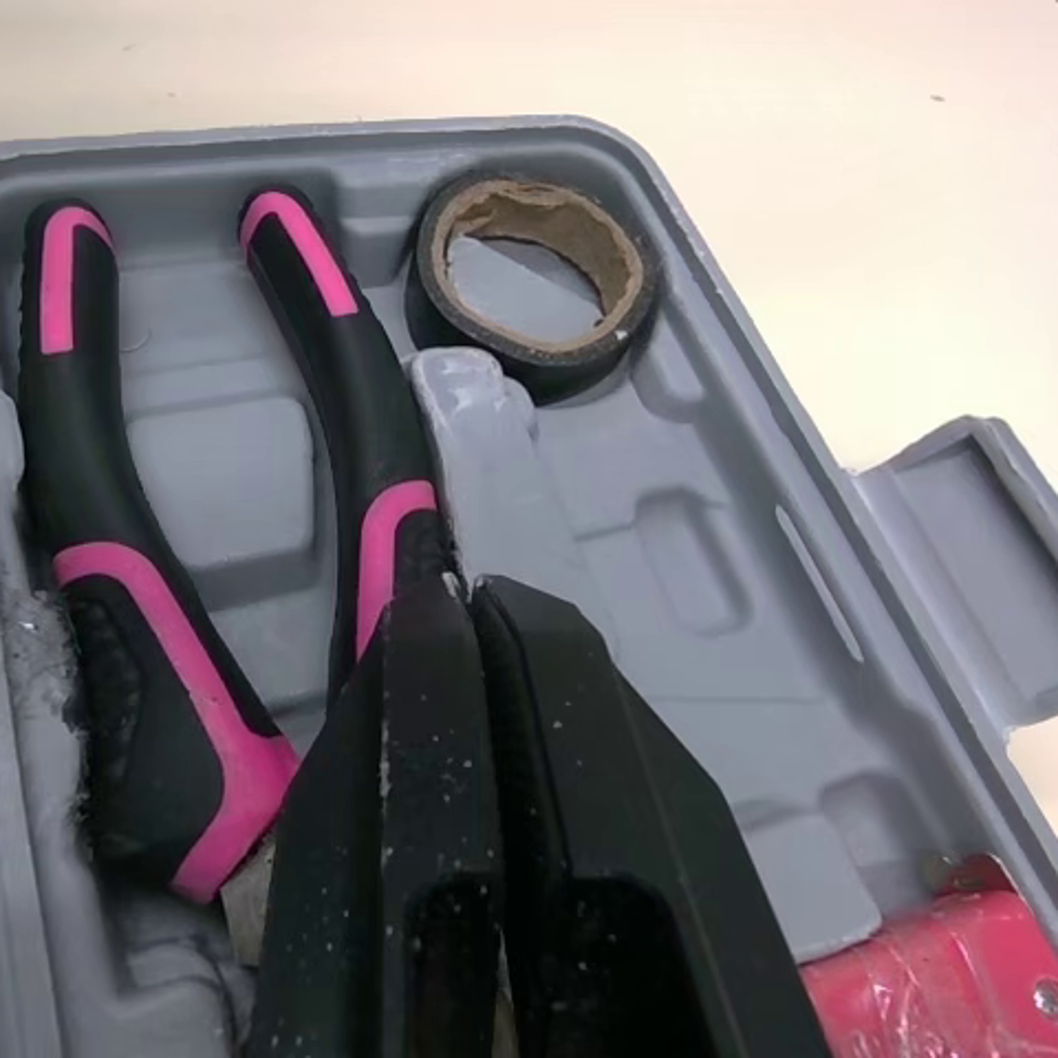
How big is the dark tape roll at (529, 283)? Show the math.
True size ≈ 3.9 cm
Edges: (420, 233), (638, 334)
Apparent size = sqrt((638 - 420)^2 + (334 - 233)^2) = 240 px
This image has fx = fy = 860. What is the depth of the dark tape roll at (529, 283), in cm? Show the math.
Depth = focal length * true size / apparent size = 860 * 3.9 / 240 = 14.0 cm
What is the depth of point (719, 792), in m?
0.065
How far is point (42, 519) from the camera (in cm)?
10.7
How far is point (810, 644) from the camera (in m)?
0.124
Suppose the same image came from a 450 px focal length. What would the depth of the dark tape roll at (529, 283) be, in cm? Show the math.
Depth = focal length * true size / apparent size = 450 * 3.9 / 240 = 7.3 cm
